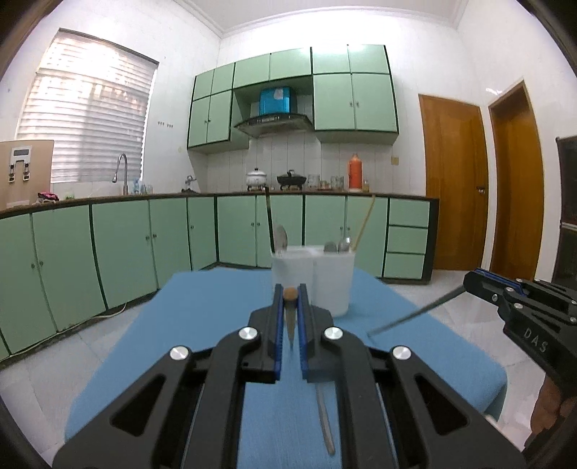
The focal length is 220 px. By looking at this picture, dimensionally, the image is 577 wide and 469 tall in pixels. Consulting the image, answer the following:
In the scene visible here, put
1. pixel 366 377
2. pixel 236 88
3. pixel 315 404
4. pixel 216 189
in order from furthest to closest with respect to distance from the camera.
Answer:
pixel 216 189 > pixel 236 88 > pixel 315 404 > pixel 366 377

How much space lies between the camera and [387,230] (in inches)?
68.97

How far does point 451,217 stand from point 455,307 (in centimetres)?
119.9

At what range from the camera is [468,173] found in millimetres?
1839

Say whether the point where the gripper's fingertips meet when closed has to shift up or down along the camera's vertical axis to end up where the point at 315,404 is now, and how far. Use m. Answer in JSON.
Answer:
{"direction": "down", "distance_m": 0.151}

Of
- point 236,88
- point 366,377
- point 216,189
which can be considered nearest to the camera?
point 366,377

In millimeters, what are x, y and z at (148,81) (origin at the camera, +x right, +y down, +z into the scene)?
(-1497, -1648, 1549)

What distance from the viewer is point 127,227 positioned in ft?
3.95

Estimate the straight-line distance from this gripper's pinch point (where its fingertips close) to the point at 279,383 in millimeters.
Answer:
175

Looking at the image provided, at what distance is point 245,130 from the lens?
89.51 inches

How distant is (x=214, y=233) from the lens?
88.11 inches

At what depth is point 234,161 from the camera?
105.80 inches

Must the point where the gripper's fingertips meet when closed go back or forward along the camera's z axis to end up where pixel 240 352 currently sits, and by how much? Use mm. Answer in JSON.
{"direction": "back", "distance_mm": 66}

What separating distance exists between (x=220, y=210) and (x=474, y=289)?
7.480ft

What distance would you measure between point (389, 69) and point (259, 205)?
6.278 ft

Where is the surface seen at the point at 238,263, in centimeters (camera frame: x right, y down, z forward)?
(-52.6, 27.6, 225.6)

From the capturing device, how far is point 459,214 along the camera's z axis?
6.441 feet

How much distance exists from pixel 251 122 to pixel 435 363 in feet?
7.71

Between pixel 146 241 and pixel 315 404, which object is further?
pixel 146 241

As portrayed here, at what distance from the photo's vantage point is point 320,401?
0.639 feet

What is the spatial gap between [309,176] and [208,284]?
1.66 metres

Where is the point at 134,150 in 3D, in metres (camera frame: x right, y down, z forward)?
(-1.499, -0.835, 1.643)

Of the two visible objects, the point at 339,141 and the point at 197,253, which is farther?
the point at 339,141

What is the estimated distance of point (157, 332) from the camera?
0.31 meters

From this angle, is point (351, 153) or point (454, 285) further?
point (351, 153)

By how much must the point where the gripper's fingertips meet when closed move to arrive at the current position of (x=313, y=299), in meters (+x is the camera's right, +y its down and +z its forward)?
(0.045, 0.080, 0.268)

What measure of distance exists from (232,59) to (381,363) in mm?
3724
